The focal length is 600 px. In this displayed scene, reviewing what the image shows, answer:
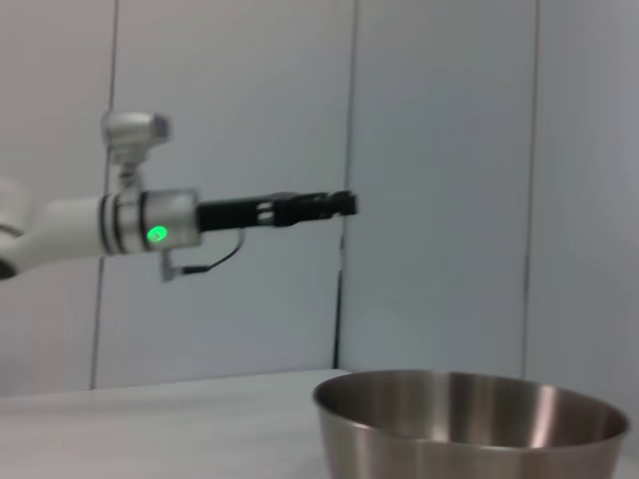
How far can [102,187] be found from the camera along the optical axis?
83.5 centimetres

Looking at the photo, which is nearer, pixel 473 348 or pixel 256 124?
pixel 473 348

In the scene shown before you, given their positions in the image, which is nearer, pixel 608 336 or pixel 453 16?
pixel 608 336

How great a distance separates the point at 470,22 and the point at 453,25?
3.3 centimetres

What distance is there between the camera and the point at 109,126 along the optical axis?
607 mm

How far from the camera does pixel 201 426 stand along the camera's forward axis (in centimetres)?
69.1

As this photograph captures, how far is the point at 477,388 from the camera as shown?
1.732 ft

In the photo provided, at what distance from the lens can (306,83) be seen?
100.8 centimetres

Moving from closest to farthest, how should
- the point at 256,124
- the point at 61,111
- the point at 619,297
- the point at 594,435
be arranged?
the point at 594,435 < the point at 619,297 < the point at 61,111 < the point at 256,124

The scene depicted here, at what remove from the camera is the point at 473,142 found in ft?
2.695

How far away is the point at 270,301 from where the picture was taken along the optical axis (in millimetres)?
985

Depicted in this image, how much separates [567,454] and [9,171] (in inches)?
28.13

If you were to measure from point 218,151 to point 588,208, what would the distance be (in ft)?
1.737

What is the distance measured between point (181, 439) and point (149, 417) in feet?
0.302

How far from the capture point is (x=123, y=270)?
0.853 metres

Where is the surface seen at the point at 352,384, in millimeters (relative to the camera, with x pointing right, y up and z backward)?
(22, -121, -508)

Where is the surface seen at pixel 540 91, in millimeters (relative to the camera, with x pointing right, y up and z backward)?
(258, 181, -735)

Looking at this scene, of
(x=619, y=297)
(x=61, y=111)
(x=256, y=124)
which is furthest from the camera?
(x=256, y=124)

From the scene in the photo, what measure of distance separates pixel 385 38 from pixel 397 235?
321 mm

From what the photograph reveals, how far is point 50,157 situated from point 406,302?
54.1 cm

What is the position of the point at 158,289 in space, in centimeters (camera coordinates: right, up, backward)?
(-24.4, -7.1, -88.2)

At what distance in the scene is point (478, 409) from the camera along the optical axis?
52.0 cm
